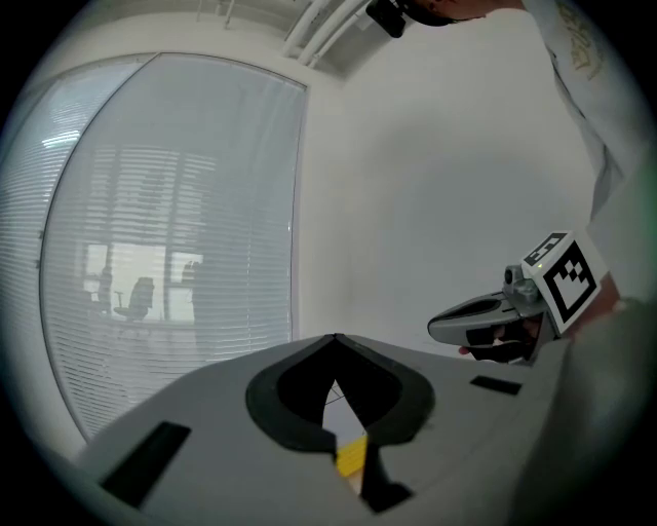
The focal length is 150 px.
Between pixel (223, 174) and pixel (326, 288), how far is it, in m? Tell me briefly.
Answer: Close to 0.593 metres.
What's the camera depth reading for pixel (447, 166), in m? Tell me briefly.
Answer: Roughly 0.395 metres.
Which is the closer of the two, pixel (445, 193) or pixel (326, 288)? Tell me briefly.
Answer: Pixel (445, 193) is the nearer one.
Which is closest to the camera between pixel (197, 279) and pixel (292, 304)? Tell me briefly.
Answer: That's pixel (197, 279).
Along the viewing direction, how far away is pixel (434, 283), in m? Tell me briefly.
Answer: That's 0.424 metres.
Estimate depth: pixel (223, 174). I need it in m. Tell me briefly.
Answer: Roughly 0.447 metres from the viewpoint.
Distance from pixel (445, 193) to pixel (292, 304), in m? Tell me briefly.
Answer: Just about 0.654 metres.
